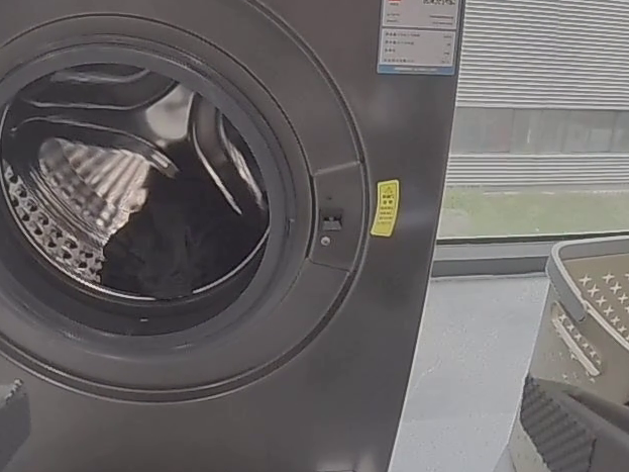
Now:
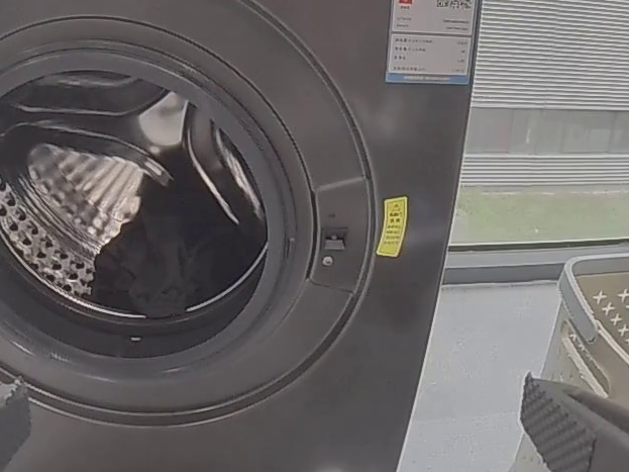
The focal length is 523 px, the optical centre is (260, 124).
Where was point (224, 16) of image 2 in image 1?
[229, 13]
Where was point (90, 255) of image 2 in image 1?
[98, 244]
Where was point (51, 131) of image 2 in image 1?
[62, 126]
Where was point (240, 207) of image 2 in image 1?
[243, 197]
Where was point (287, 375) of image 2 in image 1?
[288, 351]
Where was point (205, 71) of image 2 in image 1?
[210, 63]
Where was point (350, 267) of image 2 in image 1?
[347, 246]
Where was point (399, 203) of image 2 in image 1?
[391, 186]
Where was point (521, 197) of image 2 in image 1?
[522, 196]
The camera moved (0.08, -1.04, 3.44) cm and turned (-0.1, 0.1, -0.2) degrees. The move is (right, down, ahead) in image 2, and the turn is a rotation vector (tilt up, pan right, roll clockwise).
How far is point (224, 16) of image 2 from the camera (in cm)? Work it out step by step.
Match in image 1: (229, 13)
Lens distortion: small
Corrected for the turn = (229, 13) rotated by (0.1, -0.1, 0.2) degrees = (228, 12)
Shift in x = 228 - 224 = 4 px, too small to triangulate
Estimated depth ≈ 37.3 cm
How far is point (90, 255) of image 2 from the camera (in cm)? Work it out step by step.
Match in image 1: (98, 244)
Lens distortion: too large to triangulate
Estimated depth ≈ 52.5 cm
